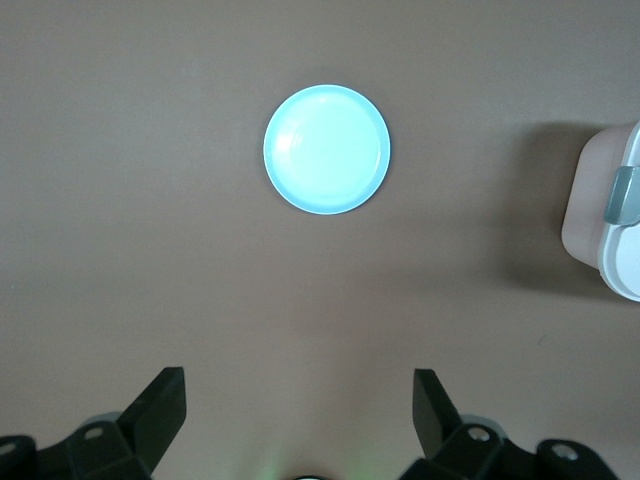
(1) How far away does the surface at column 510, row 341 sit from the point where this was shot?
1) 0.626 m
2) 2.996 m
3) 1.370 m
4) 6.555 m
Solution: 1
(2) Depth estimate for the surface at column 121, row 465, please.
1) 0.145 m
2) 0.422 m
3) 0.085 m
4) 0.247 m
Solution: 3
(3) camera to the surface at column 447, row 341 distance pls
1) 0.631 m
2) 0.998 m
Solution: 1
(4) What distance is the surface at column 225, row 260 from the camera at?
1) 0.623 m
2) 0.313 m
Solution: 1
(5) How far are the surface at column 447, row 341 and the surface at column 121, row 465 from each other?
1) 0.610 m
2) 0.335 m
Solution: 1
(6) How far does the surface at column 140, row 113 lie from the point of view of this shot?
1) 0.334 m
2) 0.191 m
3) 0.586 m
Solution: 3
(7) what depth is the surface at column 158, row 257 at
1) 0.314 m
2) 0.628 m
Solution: 2
